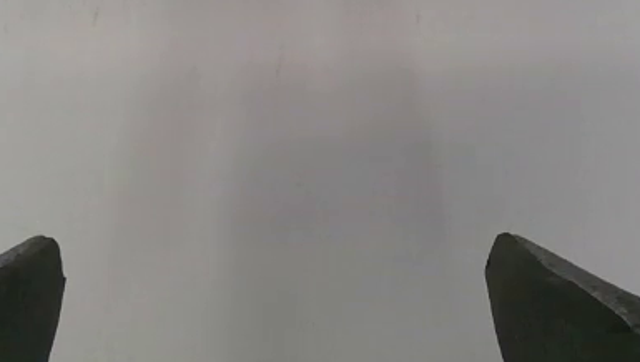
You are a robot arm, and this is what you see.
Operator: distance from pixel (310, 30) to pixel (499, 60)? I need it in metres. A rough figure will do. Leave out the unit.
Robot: 0.07
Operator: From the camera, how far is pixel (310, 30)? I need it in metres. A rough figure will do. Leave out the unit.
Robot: 0.27
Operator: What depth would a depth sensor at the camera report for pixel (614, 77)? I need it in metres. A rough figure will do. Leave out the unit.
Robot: 0.27
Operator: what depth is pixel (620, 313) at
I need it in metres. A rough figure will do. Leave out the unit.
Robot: 0.10
